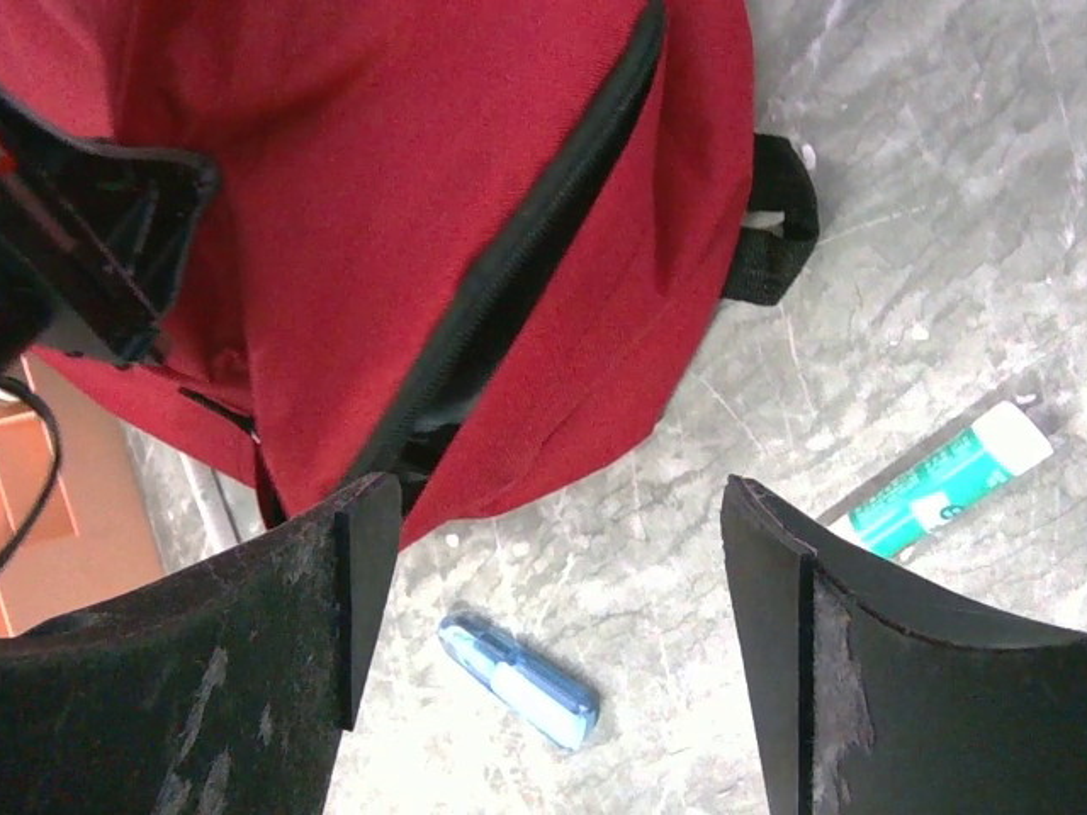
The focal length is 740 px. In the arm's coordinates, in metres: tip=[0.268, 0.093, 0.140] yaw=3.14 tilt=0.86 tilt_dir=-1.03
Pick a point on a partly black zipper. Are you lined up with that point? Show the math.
Partly black zipper: at (532, 230)
Where the gripper would land if it went straight down: (767, 404)
Offset right in the picture: about -0.044 m
Offset up in the picture: about 0.057 m
Picture right, in the arm's axes = (cos(yaw), sin(yaw)) = (cos(3.14), sin(3.14)) = (-1.000, 0.002)
Picture up, in the arm's axes = (-sin(yaw), cos(yaw)) = (-0.002, -1.000)
Move = offset right * picture right + offset up * picture up = -0.044 * (-1.000, 0.002) + 0.057 * (-0.002, -1.000) = (0.044, -0.057) m
Goal = tip + move = (0.268, 0.093) + (0.044, -0.057) = (0.312, 0.036) m
Distance to move = sqrt(0.044^2 + (-0.057)^2) = 0.072 m
Lined up (within 0.02 m)? 0.072 >= 0.02, so no
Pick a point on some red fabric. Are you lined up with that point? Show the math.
Red fabric: at (382, 114)
Where the gripper would land if it went straight down: (767, 404)
Offset right in the picture: about -0.119 m
Offset up in the picture: about 0.100 m
Picture right, in the arm's axes = (cos(yaw), sin(yaw)) = (cos(3.14), sin(3.14)) = (-1.000, 0.002)
Picture up, in the arm's axes = (-sin(yaw), cos(yaw)) = (-0.002, -1.000)
Move = offset right * picture right + offset up * picture up = -0.119 * (-1.000, 0.002) + 0.100 * (-0.002, -1.000) = (0.119, -0.100) m
Goal = tip + move = (0.268, 0.093) + (0.119, -0.100) = (0.387, -0.007) m
Distance to move = sqrt(0.119^2 + (-0.100)^2) = 0.155 m
Lined up (within 0.02 m)? 0.155 >= 0.02, so no
